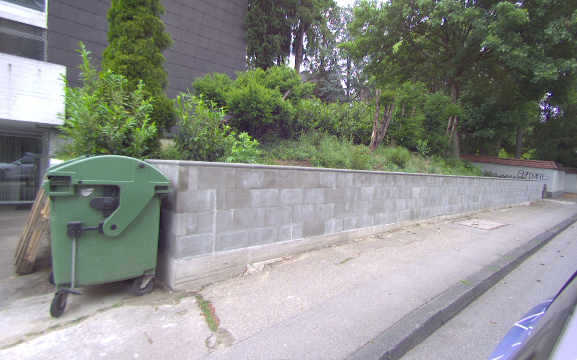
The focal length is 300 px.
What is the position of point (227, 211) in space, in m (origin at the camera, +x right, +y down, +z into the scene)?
(-0.71, 0.42, 3.71)

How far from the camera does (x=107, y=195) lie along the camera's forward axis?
2795 millimetres

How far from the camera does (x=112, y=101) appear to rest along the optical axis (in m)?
4.40

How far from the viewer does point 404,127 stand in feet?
38.9

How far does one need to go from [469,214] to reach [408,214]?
3.69 m

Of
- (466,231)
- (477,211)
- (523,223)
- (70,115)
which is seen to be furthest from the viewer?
(477,211)

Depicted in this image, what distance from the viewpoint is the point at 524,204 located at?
43.9 ft

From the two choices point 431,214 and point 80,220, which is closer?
point 80,220

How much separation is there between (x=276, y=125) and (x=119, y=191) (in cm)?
528

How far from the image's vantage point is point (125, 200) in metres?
2.86

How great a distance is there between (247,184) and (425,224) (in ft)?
16.8

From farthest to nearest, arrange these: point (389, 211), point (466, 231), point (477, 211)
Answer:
point (477, 211) → point (466, 231) → point (389, 211)

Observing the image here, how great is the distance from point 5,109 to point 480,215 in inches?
497

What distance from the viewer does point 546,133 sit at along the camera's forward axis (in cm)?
2105

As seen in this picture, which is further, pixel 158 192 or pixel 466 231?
pixel 466 231

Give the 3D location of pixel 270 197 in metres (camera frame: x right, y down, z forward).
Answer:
(-0.20, 0.29, 4.14)

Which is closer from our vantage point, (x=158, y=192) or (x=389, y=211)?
(x=158, y=192)

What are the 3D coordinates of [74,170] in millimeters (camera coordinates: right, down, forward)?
(-1840, -49, 2619)

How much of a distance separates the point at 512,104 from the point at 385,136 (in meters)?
10.1

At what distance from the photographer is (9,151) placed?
8593 mm

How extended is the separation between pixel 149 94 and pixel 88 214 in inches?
106

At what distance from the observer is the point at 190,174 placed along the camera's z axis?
3.36m

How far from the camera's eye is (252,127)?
7010 millimetres
